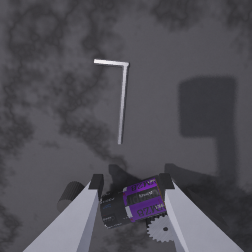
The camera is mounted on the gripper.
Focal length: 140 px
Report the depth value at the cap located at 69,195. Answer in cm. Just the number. 14.0
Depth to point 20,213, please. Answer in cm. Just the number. 17.4
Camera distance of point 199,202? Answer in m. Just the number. 0.151
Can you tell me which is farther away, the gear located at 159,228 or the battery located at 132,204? gear
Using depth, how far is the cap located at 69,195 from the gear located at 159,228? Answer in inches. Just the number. 4.4
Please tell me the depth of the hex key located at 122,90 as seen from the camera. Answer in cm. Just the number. 12.5
